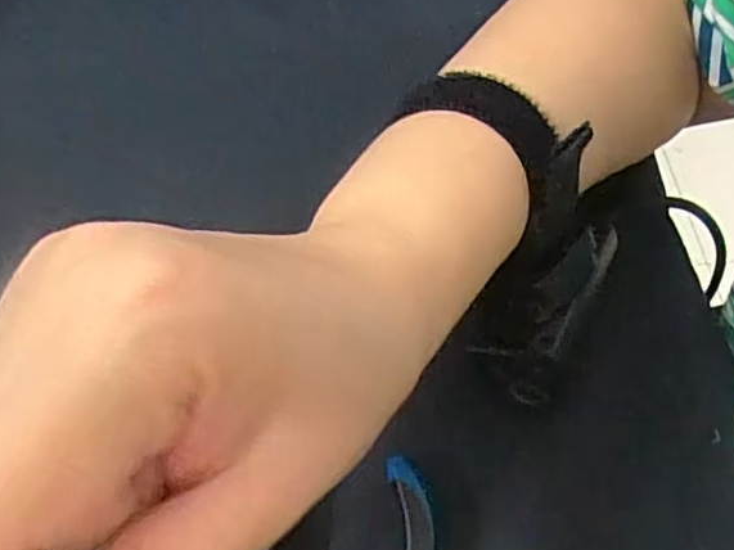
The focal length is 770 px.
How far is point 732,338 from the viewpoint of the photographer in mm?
300

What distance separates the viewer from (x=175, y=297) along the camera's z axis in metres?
0.13

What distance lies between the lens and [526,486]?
9.88 inches

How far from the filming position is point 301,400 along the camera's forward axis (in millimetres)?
151

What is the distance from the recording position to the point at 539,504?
0.25 meters

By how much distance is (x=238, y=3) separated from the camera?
0.41 metres

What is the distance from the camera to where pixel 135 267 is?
0.442ft

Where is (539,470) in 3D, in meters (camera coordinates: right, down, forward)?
(0.059, 0.066, 0.253)

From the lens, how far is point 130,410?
0.13m

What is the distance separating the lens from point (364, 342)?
16.3cm
